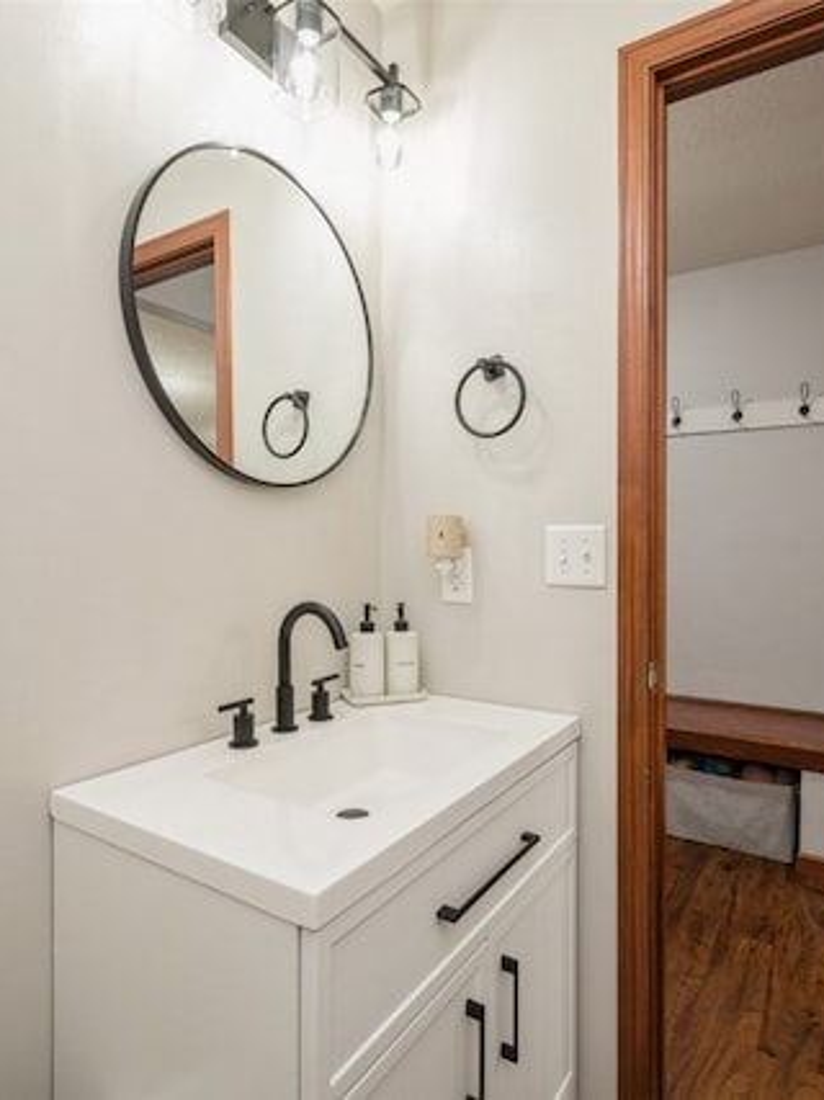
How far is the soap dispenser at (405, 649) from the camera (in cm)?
154.5
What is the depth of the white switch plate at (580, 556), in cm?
139.3
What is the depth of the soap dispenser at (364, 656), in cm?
151.5
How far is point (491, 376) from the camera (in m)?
1.474
